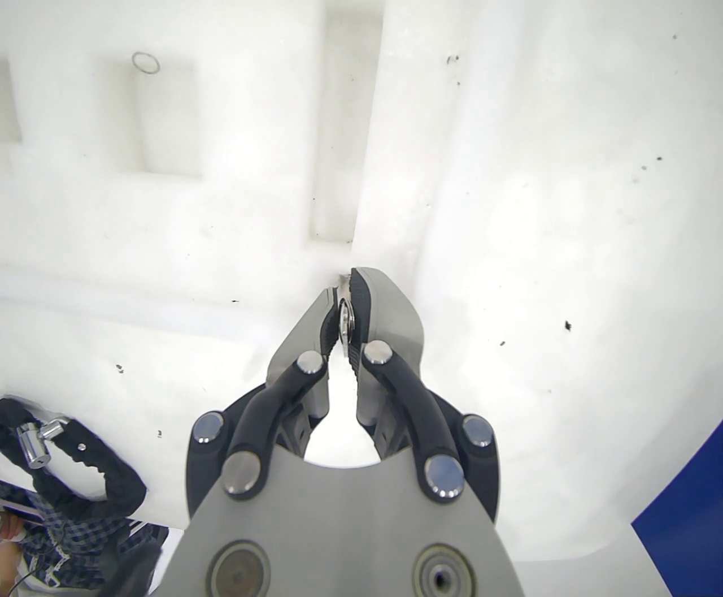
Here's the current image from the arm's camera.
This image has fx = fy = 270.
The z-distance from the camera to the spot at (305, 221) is 15.8 cm.
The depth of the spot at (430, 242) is 16.0 cm.
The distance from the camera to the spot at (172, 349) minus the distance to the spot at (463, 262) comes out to 4.9 cm.
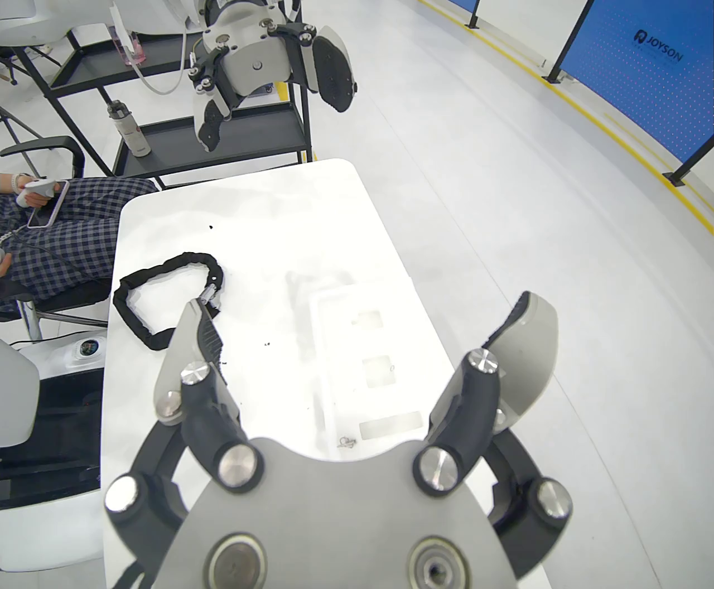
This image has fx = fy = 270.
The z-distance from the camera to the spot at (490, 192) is 153.8 cm.
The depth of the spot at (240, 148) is 105.3 cm.
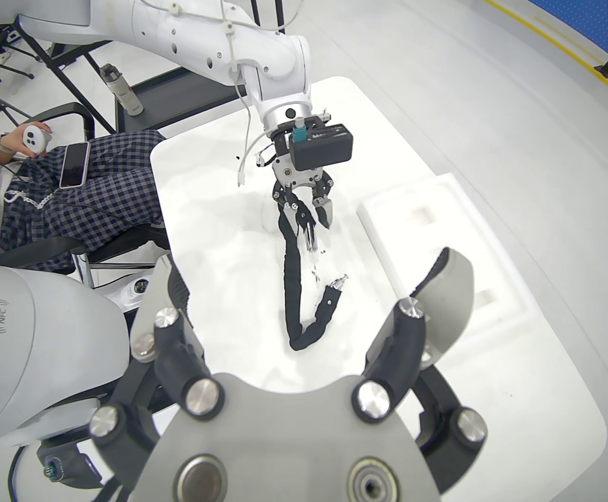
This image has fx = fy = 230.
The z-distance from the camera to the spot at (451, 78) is 144.4 cm.
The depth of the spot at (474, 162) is 119.5 cm.
